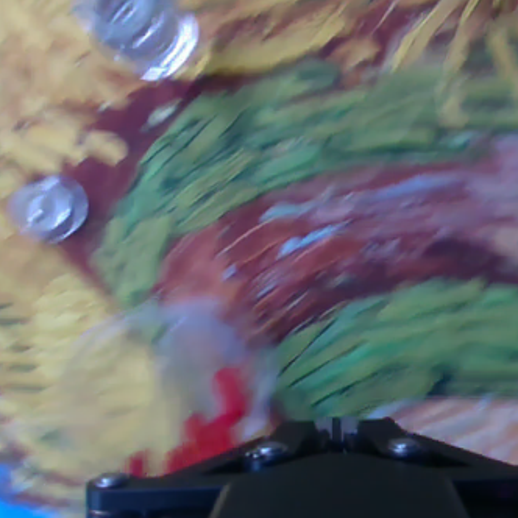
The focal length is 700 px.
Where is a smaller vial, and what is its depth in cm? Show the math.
Location: (49, 205)
Edges: (19, 225), (84, 193)
Apparent span = √((84 − 19)² + (225 − 193)²) = 72 px
Actual span ≈ 4.2 cm
Depth = focal length × actual span / apparent span = 700 × 4.2 / 72 = 40.8 cm
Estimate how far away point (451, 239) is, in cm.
40.6
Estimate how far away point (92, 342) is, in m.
0.41
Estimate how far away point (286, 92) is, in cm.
40.7
